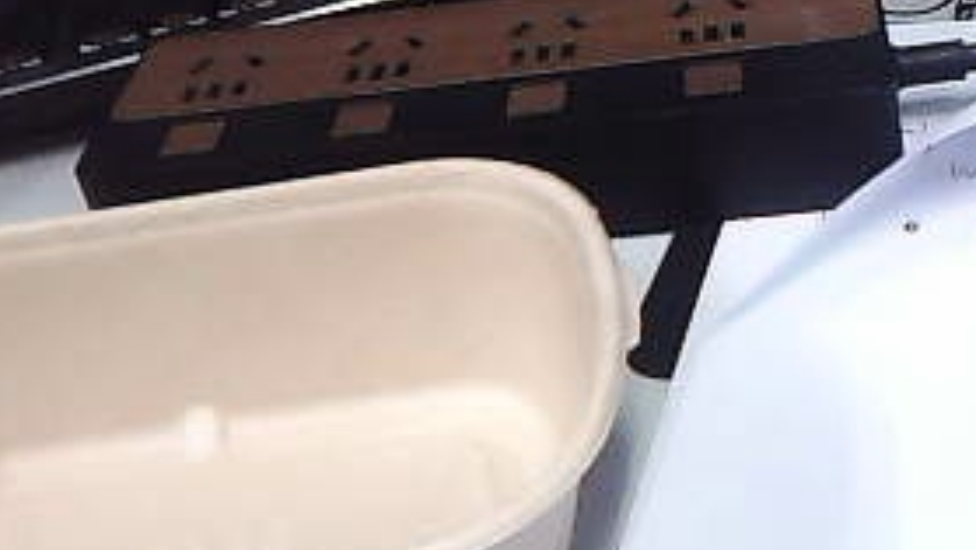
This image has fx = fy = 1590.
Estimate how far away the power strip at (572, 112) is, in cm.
37.3
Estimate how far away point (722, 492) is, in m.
0.301
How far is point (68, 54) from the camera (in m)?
0.430
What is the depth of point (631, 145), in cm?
36.6
